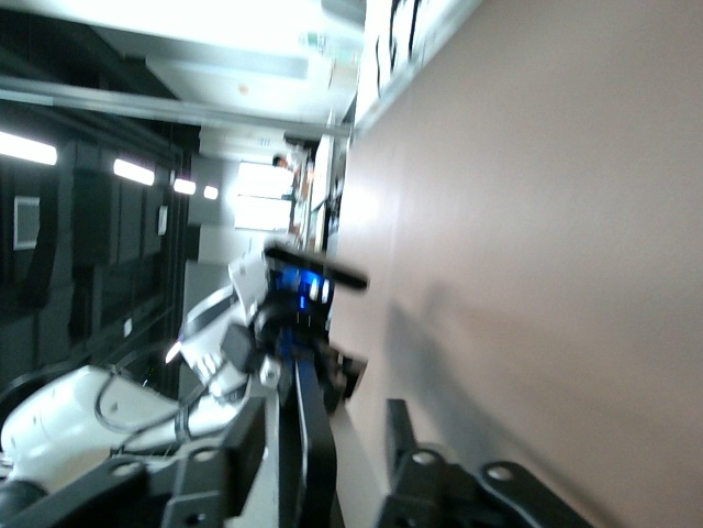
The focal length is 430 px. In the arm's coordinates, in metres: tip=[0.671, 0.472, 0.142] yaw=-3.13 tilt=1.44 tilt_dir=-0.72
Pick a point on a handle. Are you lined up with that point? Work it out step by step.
Handle: pixel (308, 424)
Where the gripper would land if lowered straight down: (650, 429)
Offset right in the picture ≈ -0.014 m
Offset up in the picture ≈ 0.002 m
Picture right, in the arm's axes = (cos(yaw), sin(yaw)) = (cos(-3.13), sin(-3.13)) = (-1.000, -0.012)
Picture up, in the arm's axes = (-sin(yaw), cos(yaw)) = (0.012, -1.000)
Move = offset right · picture right + offset up · picture up = -0.014 · (-1.000, -0.012) + 0.002 · (0.012, -1.000) = (0.014, -0.002) m
New position = tip + move = (0.671, 0.472) + (0.014, -0.002) = (0.685, 0.470) m
Length of the move = √(0.014² + (-0.002)²) = 0.014 m
Lined up (within 0.02 m)? 0.014 < 0.02, so yes
